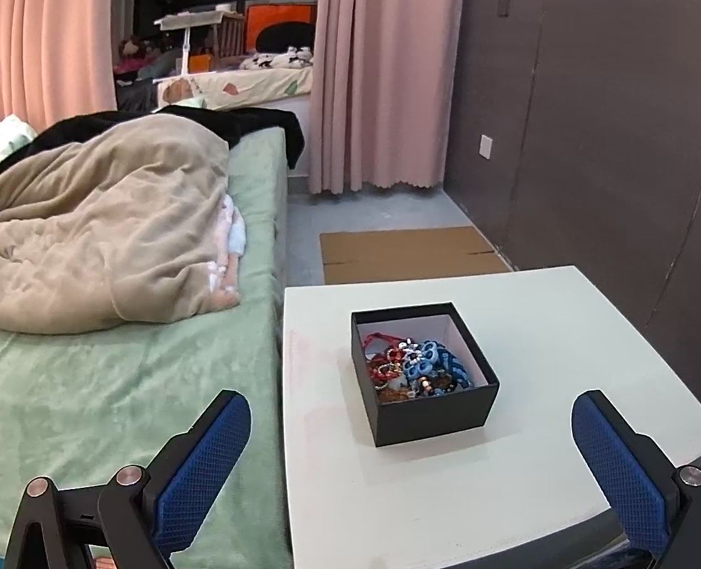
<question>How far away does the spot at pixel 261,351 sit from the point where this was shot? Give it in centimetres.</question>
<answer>Looks like 41.4 cm.</answer>
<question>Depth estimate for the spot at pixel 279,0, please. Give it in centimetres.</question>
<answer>Somewhere near 207.6 cm.</answer>
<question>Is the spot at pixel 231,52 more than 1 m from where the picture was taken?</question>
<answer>yes</answer>
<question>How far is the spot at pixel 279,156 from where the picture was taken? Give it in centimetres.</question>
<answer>Depth: 109.4 cm.</answer>
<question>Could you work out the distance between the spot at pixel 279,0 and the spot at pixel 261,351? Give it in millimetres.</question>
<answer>They're about 2630 mm apart.</answer>
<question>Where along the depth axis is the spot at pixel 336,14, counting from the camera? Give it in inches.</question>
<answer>52.9 in or so.</answer>
